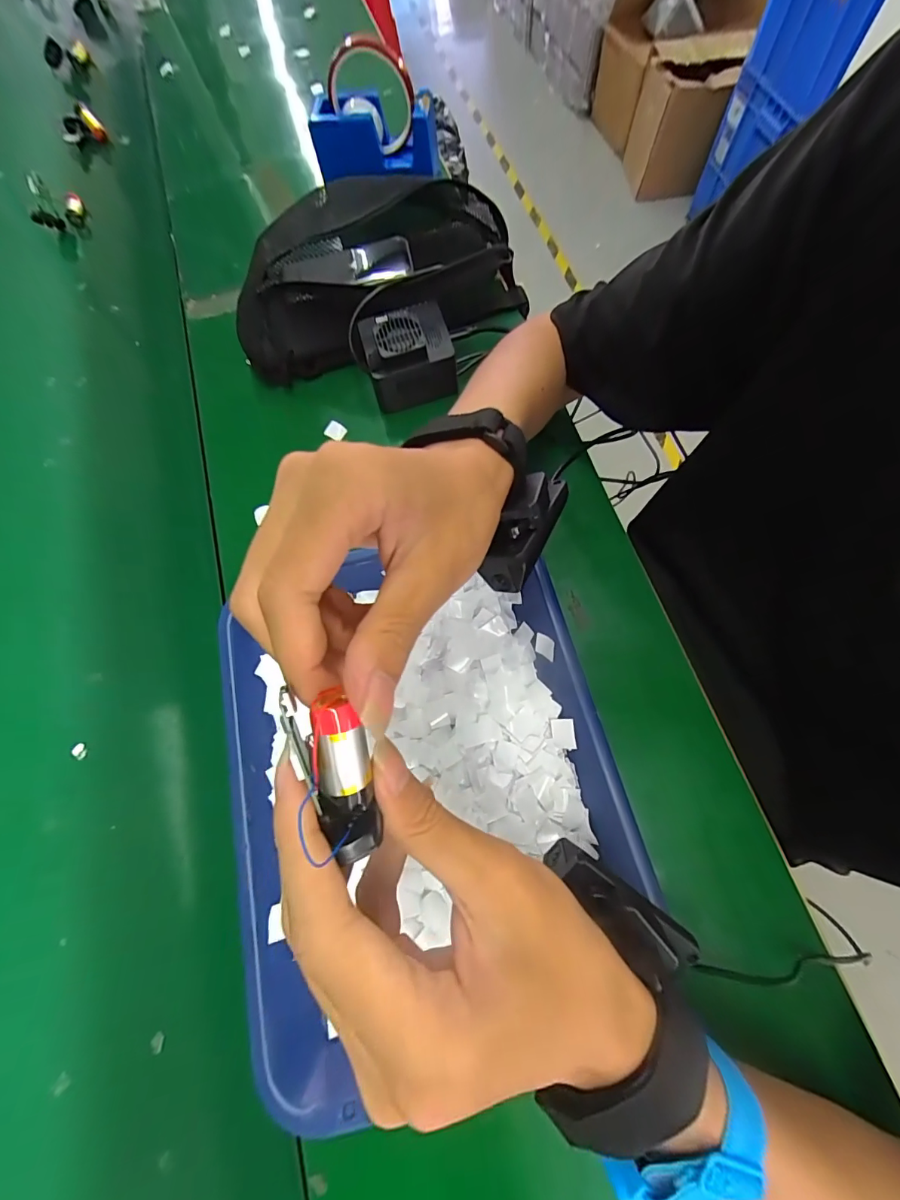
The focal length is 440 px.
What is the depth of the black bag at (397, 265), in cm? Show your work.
Endpoints: (235, 312), (507, 229)
True size ≈ 27.9 cm
Size in the image = √((507 − 235)² + (312 − 229)²) = 284 px
Depth = focal length × true size / size in the image = 440 × 27.9 / 284 = 43.2 cm
